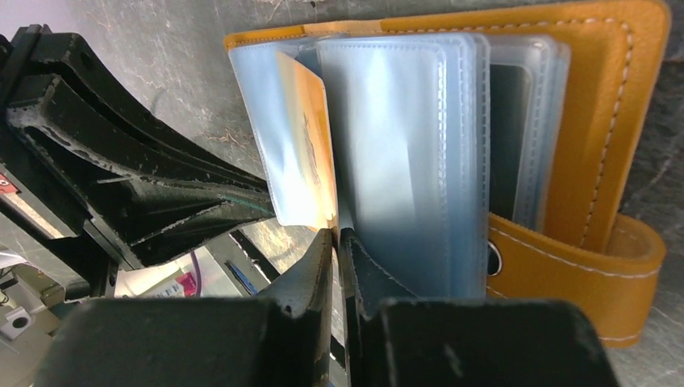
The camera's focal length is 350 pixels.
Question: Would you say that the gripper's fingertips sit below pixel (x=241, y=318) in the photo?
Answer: No

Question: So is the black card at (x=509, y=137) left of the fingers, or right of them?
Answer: Right

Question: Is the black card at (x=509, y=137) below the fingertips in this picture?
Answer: No

